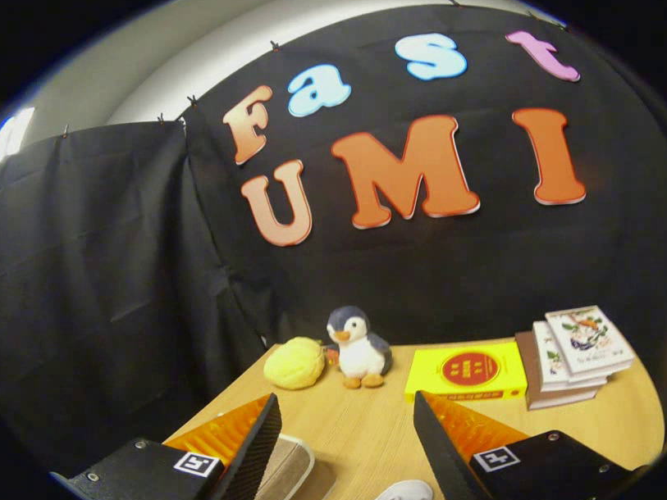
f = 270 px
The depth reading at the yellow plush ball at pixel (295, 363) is sixty-four centimetres.
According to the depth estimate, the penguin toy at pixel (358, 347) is sixty-three centimetres from the camera.
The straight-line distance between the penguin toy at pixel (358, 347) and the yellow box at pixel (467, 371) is twenty-six centimetres.
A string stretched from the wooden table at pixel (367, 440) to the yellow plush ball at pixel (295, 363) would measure twenty-nine centimetres.
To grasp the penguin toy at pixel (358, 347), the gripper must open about eleven centimetres.
